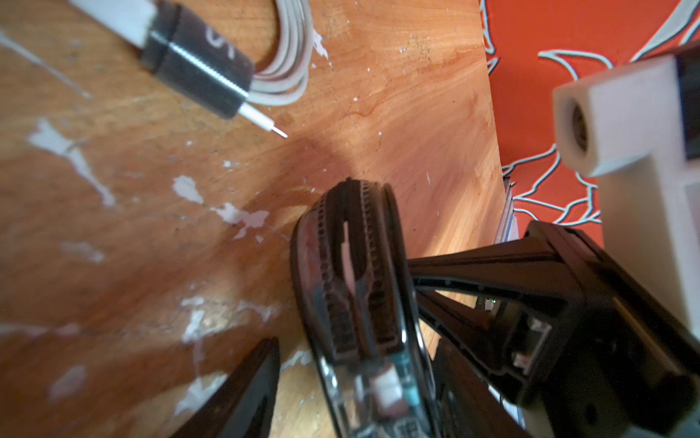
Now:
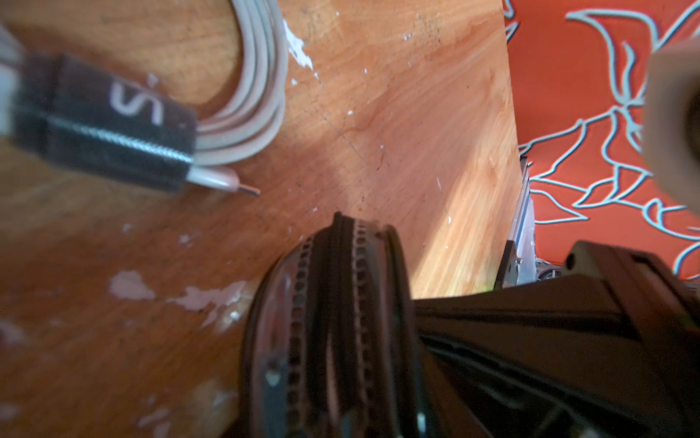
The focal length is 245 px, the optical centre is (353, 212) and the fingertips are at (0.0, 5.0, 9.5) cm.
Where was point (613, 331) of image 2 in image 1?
[549, 260]
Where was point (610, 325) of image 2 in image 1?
[547, 258]
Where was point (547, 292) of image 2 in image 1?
[508, 246]
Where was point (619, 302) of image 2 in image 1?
[554, 248]
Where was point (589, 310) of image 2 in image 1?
[535, 252]
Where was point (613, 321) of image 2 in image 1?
[549, 256]
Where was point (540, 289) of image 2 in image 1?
[504, 245]
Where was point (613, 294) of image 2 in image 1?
[551, 245]
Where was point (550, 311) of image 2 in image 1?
[510, 255]
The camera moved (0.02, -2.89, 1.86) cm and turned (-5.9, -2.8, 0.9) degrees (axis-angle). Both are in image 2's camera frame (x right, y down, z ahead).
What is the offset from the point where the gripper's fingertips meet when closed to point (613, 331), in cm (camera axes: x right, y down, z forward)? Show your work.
Match in image 1: (549, 260)
Lens distortion: small
With the camera's turn undone = (549, 260) rotated by (5.9, 2.8, -0.9) degrees = (567, 232)
Disparity in y = 232 − 331 = -99 px
Pixels from centre = 232 − 212 = 20 px
Depth = (focal length × move down − pixels from centre × move ahead) ÷ disparity = (245 × (-2.89) − 20 × 1.86) ÷ (-99) = (-708.05 − 37.2) ÷ (-99) = -745.25 ÷ (-99) = 7.5 cm
Right of the camera ≈ 8.0 cm
Down from the camera ≈ 3.4 cm
From the fingertips = (right, down, depth) − fingertips = (8.0, 3.4, 7.5) − (0.0, 5.0, 9.5) = (8.0, -1.6, -2.0) cm
Between the fingers? no
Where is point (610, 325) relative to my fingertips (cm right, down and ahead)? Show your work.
Match in image 1: (547, 258)
Lens distortion: small
With the camera's turn undone = (547, 258) rotated by (5.9, 2.8, -0.9) degrees = (565, 230)
Disparity in y = 230 − 325 = -95 px
Pixels from centre = 230 − 212 = 18 px
Depth = (focal length × move down − pixels from centre × move ahead) ÷ disparity = (245 × (-2.89) − 18 × 1.86) ÷ (-95) = (-708.05 − 33.48) ÷ (-95) = -741.53 ÷ (-95) = 7.8 cm
Right of the camera ≈ 8.2 cm
Down from the camera ≈ 3.4 cm
From the fingertips = (right, down, depth) − fingertips = (8.2, 3.4, 7.8) − (0.0, 5.0, 9.5) = (8.2, -1.6, -1.7) cm
Between the fingers? no
